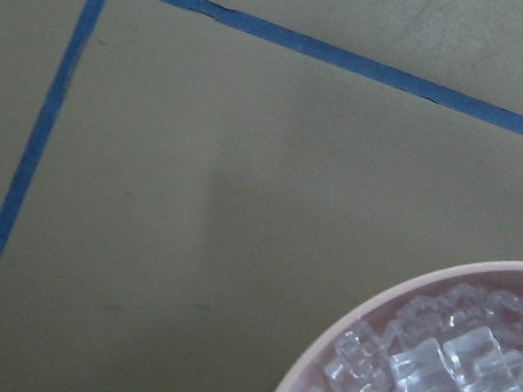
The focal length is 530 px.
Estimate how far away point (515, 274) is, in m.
0.210
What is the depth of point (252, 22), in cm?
29.4
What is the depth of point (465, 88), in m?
0.296
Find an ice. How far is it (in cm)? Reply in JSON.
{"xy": [424, 381], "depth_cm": 23.8}
